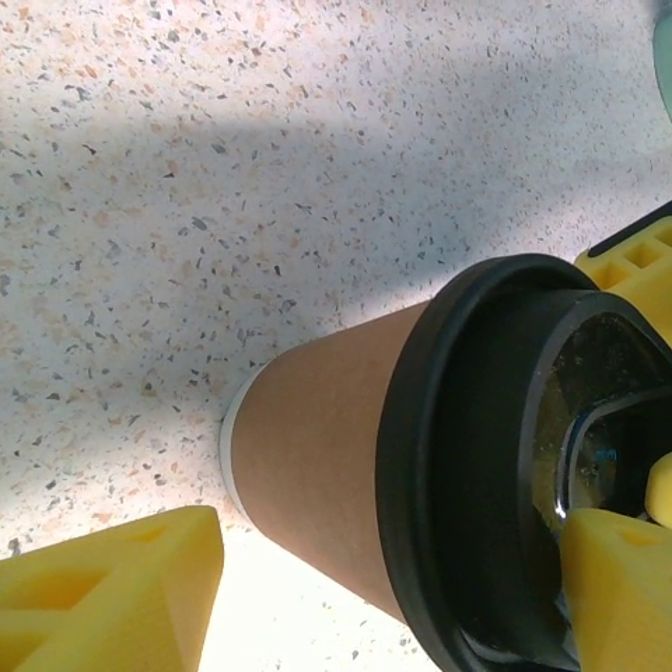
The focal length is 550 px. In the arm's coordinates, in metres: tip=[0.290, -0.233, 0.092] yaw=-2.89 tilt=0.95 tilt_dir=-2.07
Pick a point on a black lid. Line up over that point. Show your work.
Black lid: pixel (538, 399)
Where the gripper would land: (388, 535)
Error right in the image: about 0.010 m
Error up in the image: about 0.023 m
Image right, in the arm's axes = (cos(yaw), sin(yaw)) = (cos(-2.89), sin(-2.89)) = (-0.969, -0.249)
Image up, in the arm's axes = (-sin(yaw), cos(yaw)) = (0.249, -0.969)
Move = error right * image right + error up * image up = 0.010 * (-0.969, -0.249) + 0.023 * (0.249, -0.969) = (-0.004, -0.025) m
New position = tip + move = (0.290, -0.233) + (-0.004, -0.025) = (0.286, -0.258) m
Distance to move = sqrt((-0.004)^2 + (-0.025)^2) = 0.025 m
Already lined up (within 0.02 m)? 0.025 >= 0.02, so no
